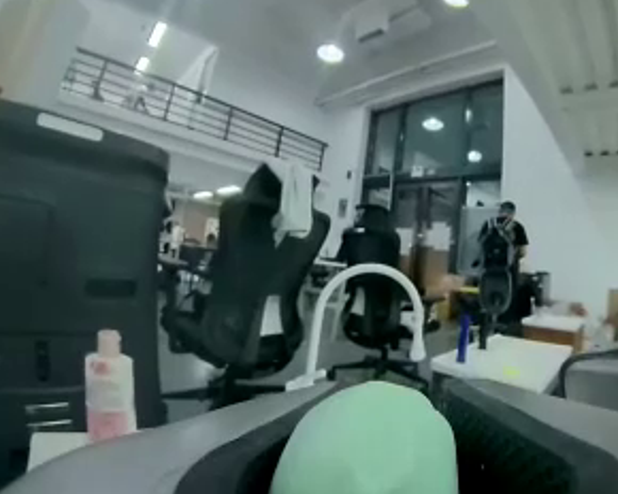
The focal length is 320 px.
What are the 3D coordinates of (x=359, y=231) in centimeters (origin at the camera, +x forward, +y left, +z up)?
(190.0, -29.3, 9.4)

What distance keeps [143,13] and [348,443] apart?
7053 mm

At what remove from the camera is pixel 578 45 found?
5.279 ft

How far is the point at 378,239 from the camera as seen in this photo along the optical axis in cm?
181.4

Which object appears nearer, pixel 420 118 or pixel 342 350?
pixel 342 350

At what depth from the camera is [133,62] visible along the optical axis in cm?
509.6

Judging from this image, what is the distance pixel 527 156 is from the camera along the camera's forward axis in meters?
4.10

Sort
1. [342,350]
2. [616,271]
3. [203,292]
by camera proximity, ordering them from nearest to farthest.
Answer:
[203,292] < [342,350] < [616,271]

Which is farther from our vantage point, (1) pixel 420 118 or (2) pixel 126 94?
(1) pixel 420 118

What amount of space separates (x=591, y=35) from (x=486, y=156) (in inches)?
140.61

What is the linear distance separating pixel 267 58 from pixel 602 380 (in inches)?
289.05

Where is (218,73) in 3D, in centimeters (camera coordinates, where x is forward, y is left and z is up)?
(582.7, 185.1, 326.0)

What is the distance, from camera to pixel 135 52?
5.05 m

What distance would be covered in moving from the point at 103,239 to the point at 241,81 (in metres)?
6.37

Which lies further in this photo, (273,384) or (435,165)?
(435,165)

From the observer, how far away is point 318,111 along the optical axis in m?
7.18

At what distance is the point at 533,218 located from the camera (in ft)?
13.14

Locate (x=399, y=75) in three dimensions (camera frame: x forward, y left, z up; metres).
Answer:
(5.630, -1.648, 3.370)

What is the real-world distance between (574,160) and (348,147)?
458.9cm

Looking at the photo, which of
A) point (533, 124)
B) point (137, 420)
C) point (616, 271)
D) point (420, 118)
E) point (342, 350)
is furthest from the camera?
point (420, 118)

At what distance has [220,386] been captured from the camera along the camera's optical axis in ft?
4.81

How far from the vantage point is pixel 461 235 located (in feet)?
16.82

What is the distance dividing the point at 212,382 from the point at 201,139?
519.0cm
